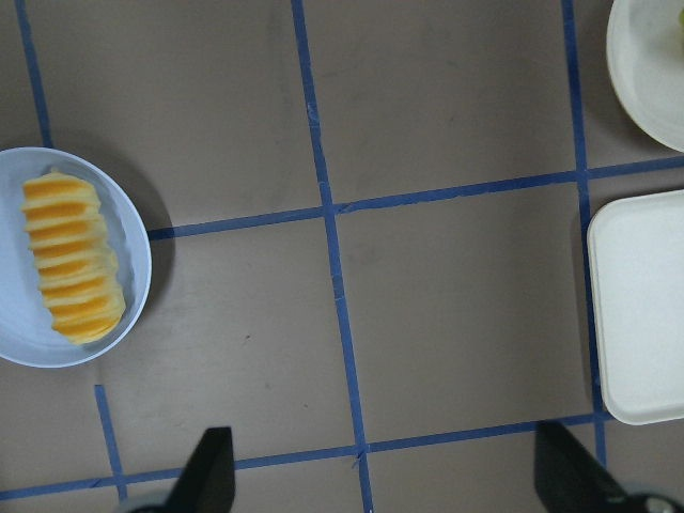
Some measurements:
How far must I push the gripper forward so the fingertips line up with the plate near 131,242? (Unit: cm)
31.0

quick check: the plate near 131,242 left or right of the tool tip
left

you need to point at the plate near 131,242 - up or down in your camera picture?
up

